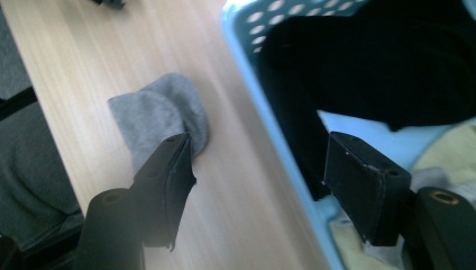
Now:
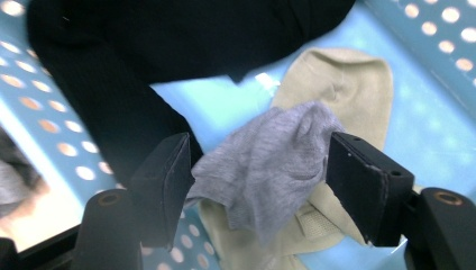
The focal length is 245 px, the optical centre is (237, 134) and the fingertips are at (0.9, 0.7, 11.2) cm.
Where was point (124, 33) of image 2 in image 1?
[310, 62]
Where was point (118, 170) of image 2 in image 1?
[303, 171]
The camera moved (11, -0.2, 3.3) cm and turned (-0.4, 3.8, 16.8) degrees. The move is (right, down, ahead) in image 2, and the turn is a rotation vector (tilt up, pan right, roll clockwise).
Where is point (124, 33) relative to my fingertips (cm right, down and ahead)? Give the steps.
In image 1: (310, 62)
Lens distortion: small
With the camera's turn undone = (310, 62) rotated by (0.4, -3.8, -16.8) degrees = (269, 46)
Shift in x = 269 − 124 = 145 px
Pixels from centre = 269 − 237 = 32 px
Depth = (focal length × move right − pixels from centre × move ahead) ÷ shift = (245 × 11 − 32 × 3.3) ÷ 145 = (2695 − 105.6) ÷ 145 = 2589.4 ÷ 145 = 17.9 cm
Right of the camera ≈ -8.4 cm
Down from the camera ≈ -7.5 cm
From the fingertips = (right, down, depth) − fingertips = (-8.4, -7.5, 17.9) − (0.9, 0.7, 11.2) = (-9.3, -8.2, 6.7) cm
If I closed now, would that point be between the fingertips? no
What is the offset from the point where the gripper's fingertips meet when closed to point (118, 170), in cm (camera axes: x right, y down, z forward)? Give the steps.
In image 1: (303, 171)
Lens distortion: small
With the camera's turn undone = (303, 171) rotated by (0.4, -3.8, -16.8) degrees = (293, 151)
Shift in x = 293 − 118 = 175 px
Pixels from centre = 293 − 237 = 56 px
Depth = (focal length × move right − pixels from centre × move ahead) ÷ shift = (245 × 11 − 56 × 3.3) ÷ 175 = (2695 − 184.8) ÷ 175 = 2510.2 ÷ 175 = 14.3 cm
Right of the camera = (x − centre x) × depth ÷ focal length = (118 − 237) × 14.3 ÷ 245 = -6.9 cm
Down from the camera = (y − centre y) × depth ÷ focal length = (170 − 134) × 14.3 ÷ 245 = 2.1 cm
From the fingertips = (right, down, depth) − fingertips = (-6.9, 2.1, 14.3) − (0.9, 0.7, 11.2) = (-7.8, 1.4, 3.1) cm
If I closed now, would that point be between the fingertips? no
